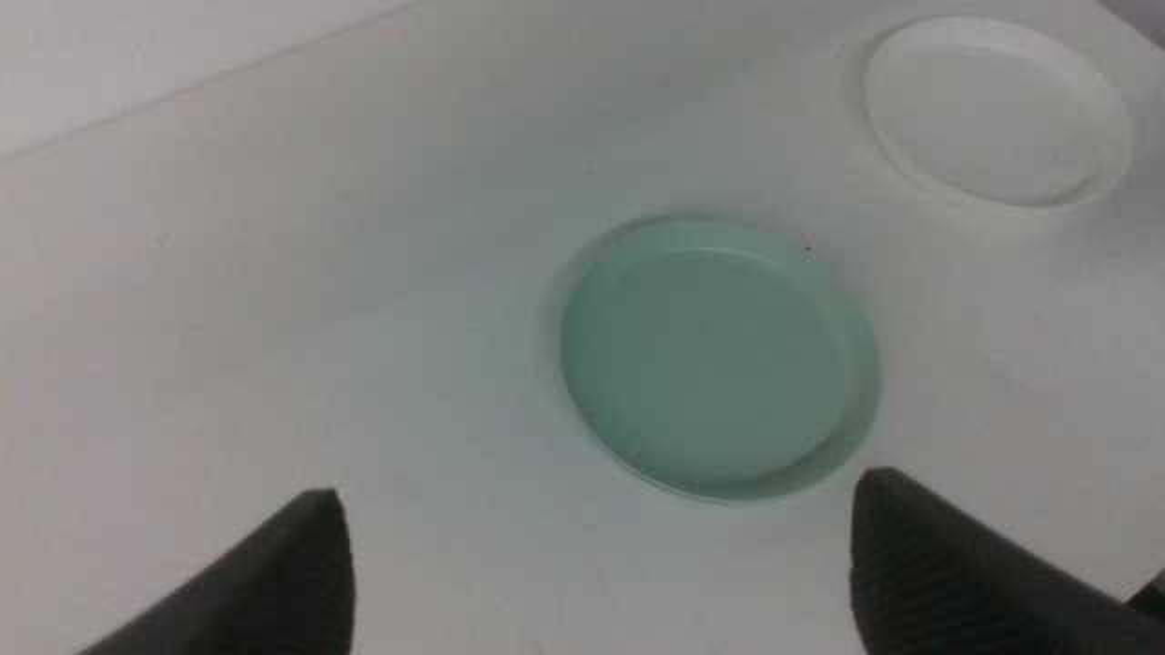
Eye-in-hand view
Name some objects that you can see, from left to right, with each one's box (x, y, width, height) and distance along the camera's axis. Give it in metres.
1. green plate: [561, 220, 318, 282]; 0.491 m
2. white plate: [866, 18, 266, 193]; 0.596 m

